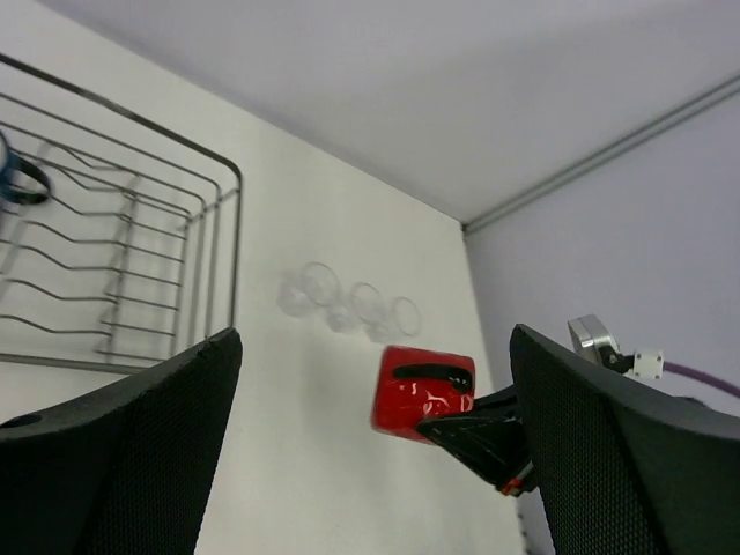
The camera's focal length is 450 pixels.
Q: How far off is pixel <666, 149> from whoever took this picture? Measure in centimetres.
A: 84.2 cm
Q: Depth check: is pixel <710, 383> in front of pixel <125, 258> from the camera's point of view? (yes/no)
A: no
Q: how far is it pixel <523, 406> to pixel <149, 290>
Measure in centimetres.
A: 47.5 cm
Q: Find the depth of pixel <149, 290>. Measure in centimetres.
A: 50.4 cm
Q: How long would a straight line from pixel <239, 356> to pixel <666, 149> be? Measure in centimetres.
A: 94.8 cm
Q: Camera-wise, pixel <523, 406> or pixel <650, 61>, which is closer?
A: pixel <523, 406>
